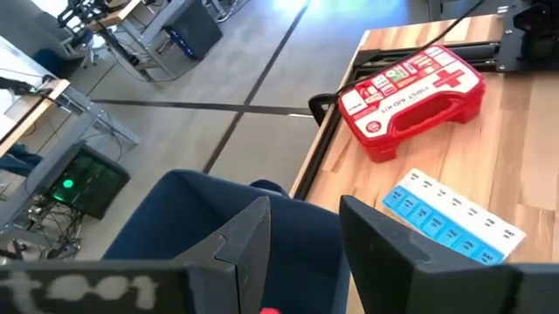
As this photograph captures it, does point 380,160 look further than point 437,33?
No

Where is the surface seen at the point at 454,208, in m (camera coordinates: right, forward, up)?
(0.279, 0.451, -0.079)

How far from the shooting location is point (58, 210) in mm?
2328

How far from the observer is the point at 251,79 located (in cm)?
259.1

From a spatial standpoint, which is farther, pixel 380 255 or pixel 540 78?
pixel 540 78

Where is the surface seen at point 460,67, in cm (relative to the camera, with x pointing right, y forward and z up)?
(34.1, 53.3, 17.6)

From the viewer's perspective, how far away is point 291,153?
1.87m

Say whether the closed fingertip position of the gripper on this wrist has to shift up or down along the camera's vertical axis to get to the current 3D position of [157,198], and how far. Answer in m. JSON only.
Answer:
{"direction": "down", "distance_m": 0.034}

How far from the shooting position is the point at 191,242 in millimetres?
443

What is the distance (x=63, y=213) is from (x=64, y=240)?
0.23 metres

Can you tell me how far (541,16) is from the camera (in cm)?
47.7

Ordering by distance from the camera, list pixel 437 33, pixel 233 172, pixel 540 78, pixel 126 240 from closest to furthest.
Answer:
pixel 126 240, pixel 540 78, pixel 437 33, pixel 233 172

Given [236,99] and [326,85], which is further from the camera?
[236,99]

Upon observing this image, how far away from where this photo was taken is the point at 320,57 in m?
2.32

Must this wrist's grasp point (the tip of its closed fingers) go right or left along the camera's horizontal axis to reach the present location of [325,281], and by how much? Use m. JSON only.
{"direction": "right", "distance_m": 0.066}

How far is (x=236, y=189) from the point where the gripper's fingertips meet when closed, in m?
0.26

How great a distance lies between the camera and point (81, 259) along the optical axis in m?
2.23

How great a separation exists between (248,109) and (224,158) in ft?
1.60

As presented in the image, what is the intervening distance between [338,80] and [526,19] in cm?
160.6

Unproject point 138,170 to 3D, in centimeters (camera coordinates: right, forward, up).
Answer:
(-132.9, 261.8, -10.0)

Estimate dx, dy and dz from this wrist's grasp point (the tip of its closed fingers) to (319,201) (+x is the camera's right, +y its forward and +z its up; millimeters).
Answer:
(71, 500, -70)

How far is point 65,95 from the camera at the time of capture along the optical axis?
2359 mm

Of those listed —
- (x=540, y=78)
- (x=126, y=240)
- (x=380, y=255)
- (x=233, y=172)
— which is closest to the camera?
(x=380, y=255)

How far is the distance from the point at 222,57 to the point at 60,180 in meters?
1.94

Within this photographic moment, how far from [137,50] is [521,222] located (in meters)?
3.75

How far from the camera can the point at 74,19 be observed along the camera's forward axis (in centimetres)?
319.6

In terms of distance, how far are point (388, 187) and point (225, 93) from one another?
2335 mm
